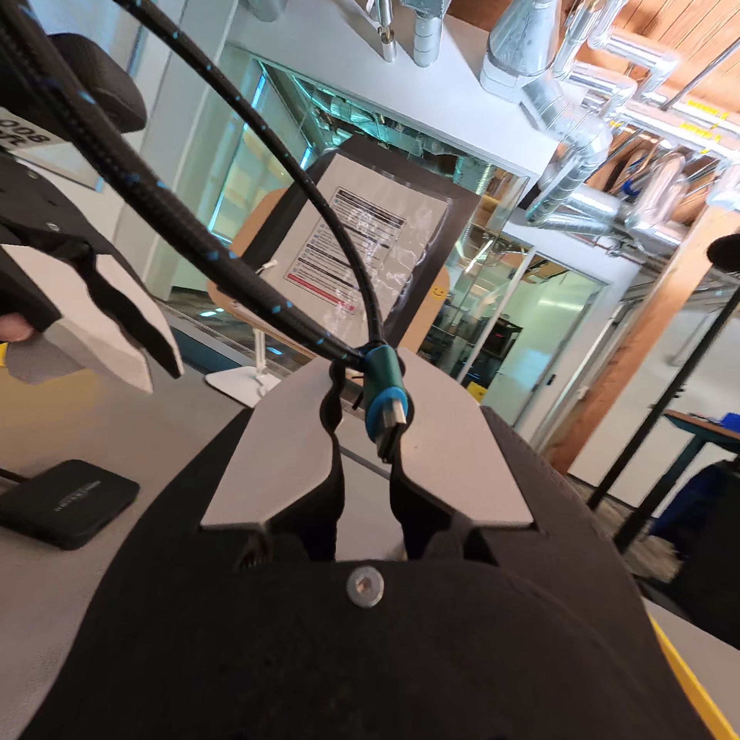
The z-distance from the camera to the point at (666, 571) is 9 feet.
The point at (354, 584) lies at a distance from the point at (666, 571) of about 14 feet.
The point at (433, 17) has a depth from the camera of 7 feet.
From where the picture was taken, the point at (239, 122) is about 12 feet away.
